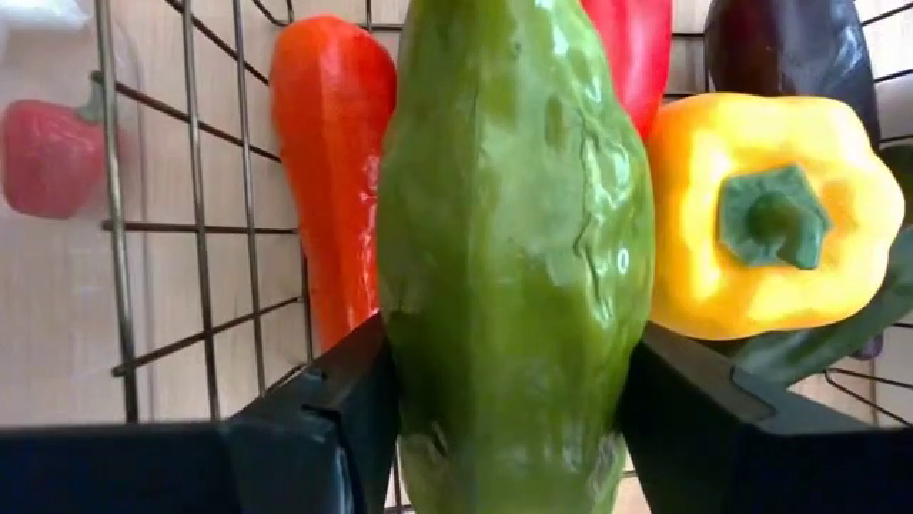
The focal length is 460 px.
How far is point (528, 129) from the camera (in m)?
0.068
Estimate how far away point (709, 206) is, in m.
0.127
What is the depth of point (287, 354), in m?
0.171
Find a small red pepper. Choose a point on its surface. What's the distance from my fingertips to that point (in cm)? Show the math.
Where the fingertips would meet: at (499, 338), depth ≈ 10.9 cm
Small red pepper: at (52, 130), depth ≈ 13.5 cm
Forward = object depth - fingertip depth = 13.5 - 10.9 = 2.6 cm
Right of the fingertips ≈ -12.9 cm
Down from the fingertips ≈ -5.6 cm
Total distance = √(forward² + right² + down²) = √(2.6² + (-12.9)² + (-5.6)²) = 14.3 cm
